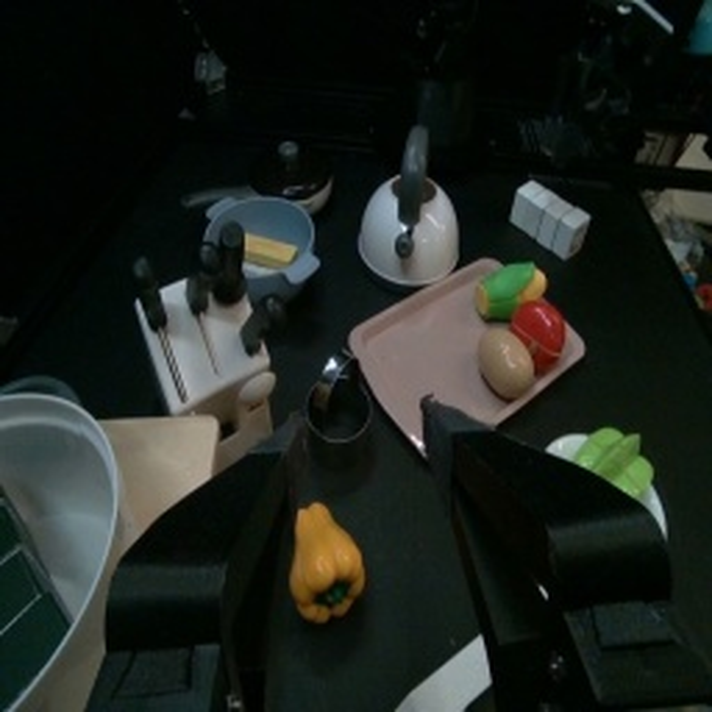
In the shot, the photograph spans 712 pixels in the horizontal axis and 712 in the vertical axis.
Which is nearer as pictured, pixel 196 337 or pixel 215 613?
pixel 215 613

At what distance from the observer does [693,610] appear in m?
0.355

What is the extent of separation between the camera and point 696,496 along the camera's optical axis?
412 mm

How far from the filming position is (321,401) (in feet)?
1.387

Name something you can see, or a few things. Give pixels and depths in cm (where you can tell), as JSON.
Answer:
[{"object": "white blocks", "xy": [546, 221]}, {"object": "orange pepper", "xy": [326, 560], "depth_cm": 31.8}]

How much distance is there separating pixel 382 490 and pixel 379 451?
3.4cm

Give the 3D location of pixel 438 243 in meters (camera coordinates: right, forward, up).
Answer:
(0.103, 0.557, 0.111)

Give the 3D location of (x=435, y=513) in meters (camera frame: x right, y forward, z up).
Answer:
(0.071, 0.400, -0.106)

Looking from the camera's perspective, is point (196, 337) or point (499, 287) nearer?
point (196, 337)

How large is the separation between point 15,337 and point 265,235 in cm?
31.2

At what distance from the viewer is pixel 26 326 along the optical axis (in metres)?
0.513

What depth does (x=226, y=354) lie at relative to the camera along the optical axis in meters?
0.355

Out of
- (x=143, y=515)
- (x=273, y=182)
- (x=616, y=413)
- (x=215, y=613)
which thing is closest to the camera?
(x=215, y=613)

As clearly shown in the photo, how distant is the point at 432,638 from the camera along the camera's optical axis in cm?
34.1

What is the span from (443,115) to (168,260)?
1.441 feet

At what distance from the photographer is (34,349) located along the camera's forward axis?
0.512 m

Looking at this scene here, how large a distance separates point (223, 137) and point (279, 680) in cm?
70.5

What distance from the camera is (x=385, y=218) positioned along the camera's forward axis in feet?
1.831
